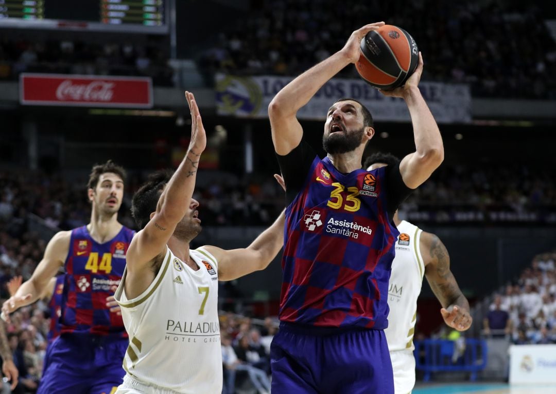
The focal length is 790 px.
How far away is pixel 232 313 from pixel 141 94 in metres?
9.43

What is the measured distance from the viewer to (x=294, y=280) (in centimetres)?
423

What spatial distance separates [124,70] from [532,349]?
15.0 meters

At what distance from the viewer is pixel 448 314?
4.93m

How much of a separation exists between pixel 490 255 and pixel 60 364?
873 inches

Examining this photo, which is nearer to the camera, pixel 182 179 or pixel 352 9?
pixel 182 179

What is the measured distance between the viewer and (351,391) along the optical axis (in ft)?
13.3

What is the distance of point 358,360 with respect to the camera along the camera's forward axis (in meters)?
4.07

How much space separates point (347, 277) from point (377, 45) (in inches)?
54.0

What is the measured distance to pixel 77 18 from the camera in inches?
919

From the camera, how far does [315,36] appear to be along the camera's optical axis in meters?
30.0

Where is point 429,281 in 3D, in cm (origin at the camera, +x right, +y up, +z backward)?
(116, -65, -603)

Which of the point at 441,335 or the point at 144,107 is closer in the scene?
the point at 441,335

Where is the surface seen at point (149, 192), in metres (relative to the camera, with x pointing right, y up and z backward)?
(-0.77, 0.03, -4.71)

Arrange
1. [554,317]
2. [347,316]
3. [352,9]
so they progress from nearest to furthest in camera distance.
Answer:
[347,316] < [554,317] < [352,9]

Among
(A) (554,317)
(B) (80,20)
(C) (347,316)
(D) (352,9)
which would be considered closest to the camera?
(C) (347,316)

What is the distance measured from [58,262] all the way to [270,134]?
81.0 feet

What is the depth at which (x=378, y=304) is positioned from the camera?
4227 mm

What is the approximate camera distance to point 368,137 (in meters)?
4.51

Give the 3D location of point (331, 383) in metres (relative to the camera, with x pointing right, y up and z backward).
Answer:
(0.28, -0.96, -4.06)

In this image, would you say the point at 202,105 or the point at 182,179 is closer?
the point at 182,179

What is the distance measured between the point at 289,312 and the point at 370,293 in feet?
1.45

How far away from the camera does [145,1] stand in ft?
76.4
